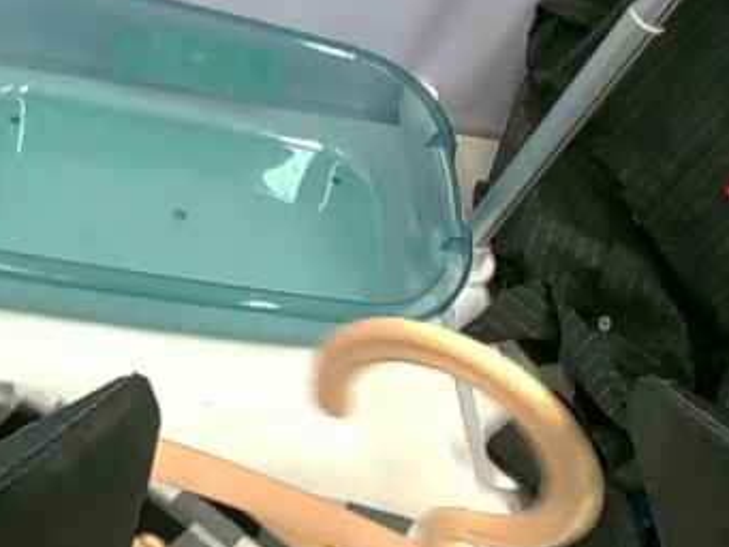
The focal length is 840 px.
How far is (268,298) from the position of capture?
477mm

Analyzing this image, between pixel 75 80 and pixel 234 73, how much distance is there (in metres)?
0.115

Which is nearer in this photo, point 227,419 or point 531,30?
point 227,419

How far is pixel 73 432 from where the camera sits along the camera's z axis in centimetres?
11.5

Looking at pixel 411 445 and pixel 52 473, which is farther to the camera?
pixel 411 445

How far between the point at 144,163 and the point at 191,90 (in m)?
0.073

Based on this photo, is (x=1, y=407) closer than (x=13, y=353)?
Yes

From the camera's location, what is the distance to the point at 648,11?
0.454m

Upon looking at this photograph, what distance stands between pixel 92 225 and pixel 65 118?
99 millimetres

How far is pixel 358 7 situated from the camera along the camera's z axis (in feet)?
2.170

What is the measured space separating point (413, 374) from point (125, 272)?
0.718 ft

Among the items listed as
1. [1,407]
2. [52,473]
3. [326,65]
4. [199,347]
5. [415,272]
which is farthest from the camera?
[326,65]

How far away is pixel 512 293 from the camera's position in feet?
1.894

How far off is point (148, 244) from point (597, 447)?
1.070 feet

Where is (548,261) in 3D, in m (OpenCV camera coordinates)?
(0.135, -0.008, 0.605)

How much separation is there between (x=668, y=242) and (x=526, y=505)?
20.8 cm

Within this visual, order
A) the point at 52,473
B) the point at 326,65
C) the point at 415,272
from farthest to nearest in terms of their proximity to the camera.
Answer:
1. the point at 326,65
2. the point at 415,272
3. the point at 52,473

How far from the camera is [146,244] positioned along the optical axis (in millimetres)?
575

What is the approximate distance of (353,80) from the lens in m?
0.657

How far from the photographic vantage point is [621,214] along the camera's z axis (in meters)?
0.633

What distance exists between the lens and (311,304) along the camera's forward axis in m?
0.485

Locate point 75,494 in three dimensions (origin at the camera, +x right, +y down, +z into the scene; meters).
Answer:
(-0.039, 0.030, 0.114)

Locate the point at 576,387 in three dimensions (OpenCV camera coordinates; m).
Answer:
(0.144, 0.078, 0.560)
